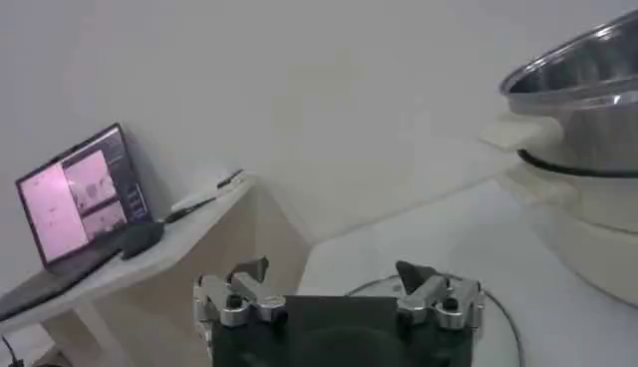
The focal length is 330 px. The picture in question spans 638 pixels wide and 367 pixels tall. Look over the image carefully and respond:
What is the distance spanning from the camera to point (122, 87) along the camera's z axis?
741 mm

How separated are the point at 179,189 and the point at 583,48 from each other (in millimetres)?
783

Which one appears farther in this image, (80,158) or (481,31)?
(80,158)

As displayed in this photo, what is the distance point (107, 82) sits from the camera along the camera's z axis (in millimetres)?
743

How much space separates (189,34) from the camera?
67.9 cm

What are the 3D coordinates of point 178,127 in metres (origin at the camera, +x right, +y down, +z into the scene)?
(-0.314, -0.130, 0.746)

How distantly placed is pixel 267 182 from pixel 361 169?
214mm

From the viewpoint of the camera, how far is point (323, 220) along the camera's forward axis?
2.471 feet

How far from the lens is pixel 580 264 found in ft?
1.10

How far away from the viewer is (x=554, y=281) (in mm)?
368

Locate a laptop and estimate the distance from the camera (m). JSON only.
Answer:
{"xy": [81, 194], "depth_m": 0.783}

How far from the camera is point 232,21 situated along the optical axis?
655mm

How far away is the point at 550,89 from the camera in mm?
384

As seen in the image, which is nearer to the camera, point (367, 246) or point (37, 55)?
point (367, 246)

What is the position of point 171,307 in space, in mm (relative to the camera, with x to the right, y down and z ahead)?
(-403, 343, 909)

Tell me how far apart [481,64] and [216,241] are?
695mm

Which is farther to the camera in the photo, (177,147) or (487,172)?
(177,147)

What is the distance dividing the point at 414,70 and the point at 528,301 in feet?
1.43
